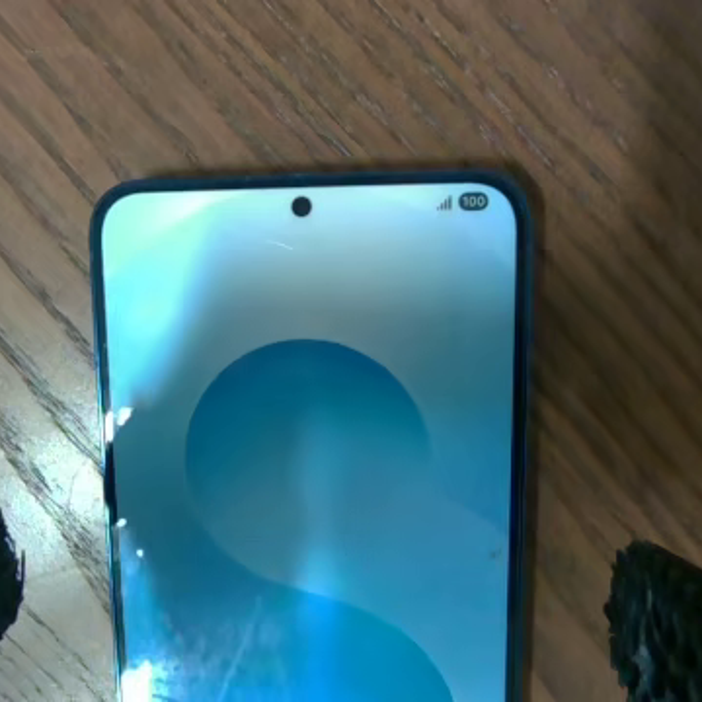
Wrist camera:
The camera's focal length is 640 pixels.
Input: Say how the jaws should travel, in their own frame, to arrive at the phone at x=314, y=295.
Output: 0.001 m to the right, then 0.032 m up, then 0.033 m forward
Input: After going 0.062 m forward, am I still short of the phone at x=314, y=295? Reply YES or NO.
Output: NO
